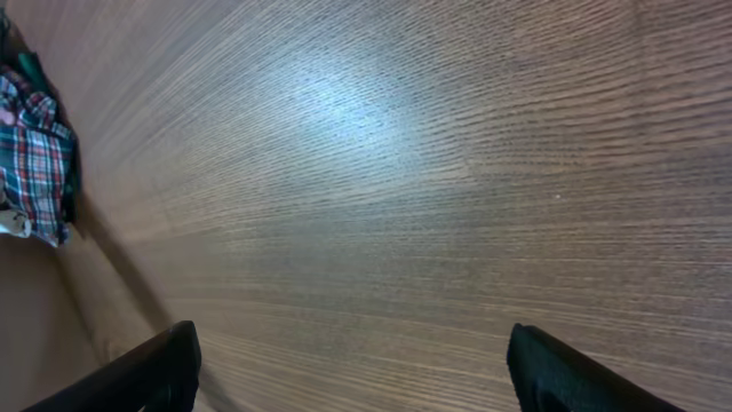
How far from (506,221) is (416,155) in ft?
0.195

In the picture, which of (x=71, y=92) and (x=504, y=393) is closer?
(x=504, y=393)

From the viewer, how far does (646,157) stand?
14.7 cm

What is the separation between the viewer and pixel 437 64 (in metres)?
0.186

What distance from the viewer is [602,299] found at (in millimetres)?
172

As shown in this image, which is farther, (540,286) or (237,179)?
(237,179)

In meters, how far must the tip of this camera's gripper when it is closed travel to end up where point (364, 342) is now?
0.199

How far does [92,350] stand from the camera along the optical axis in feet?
2.731

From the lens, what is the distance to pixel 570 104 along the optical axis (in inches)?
6.19

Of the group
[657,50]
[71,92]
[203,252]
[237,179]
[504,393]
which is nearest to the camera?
[657,50]

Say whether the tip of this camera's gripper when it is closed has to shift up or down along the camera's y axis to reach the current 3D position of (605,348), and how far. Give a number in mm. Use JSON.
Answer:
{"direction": "down", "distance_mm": 35}

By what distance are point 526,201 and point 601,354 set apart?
0.083 meters

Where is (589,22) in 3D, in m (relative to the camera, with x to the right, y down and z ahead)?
(0.090, -0.072, 0.145)

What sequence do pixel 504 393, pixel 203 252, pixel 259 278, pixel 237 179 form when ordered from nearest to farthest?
1. pixel 504 393
2. pixel 237 179
3. pixel 259 278
4. pixel 203 252

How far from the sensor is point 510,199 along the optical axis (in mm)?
184

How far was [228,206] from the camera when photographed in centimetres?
33.9

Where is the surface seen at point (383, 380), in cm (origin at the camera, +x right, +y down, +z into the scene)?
(1.6, 13.3, 28.1)

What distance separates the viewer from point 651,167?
14.7cm

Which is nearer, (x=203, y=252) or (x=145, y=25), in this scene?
(x=145, y=25)

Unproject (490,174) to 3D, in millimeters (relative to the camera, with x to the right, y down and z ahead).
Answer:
(64, -15, 187)

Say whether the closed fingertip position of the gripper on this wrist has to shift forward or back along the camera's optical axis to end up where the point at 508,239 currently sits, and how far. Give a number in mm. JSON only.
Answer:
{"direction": "forward", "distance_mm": 96}

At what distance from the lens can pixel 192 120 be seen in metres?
0.333

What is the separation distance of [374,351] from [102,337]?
775mm

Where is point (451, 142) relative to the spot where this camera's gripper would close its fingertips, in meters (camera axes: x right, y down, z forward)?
(0.047, -0.068, 0.099)

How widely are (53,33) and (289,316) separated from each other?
469 mm

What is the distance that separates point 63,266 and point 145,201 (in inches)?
21.41

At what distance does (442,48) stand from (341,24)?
65mm
